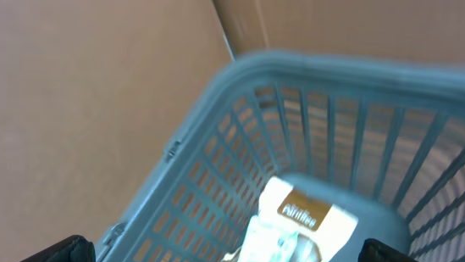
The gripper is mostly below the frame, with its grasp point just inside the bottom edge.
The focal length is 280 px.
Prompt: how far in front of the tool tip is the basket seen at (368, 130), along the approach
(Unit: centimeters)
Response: Roughly 21.5 centimeters

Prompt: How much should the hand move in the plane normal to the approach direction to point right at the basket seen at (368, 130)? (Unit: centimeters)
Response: Right 16.2 centimeters and down 3.9 centimeters

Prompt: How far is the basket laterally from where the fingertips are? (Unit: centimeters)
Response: Right 16.2 centimeters

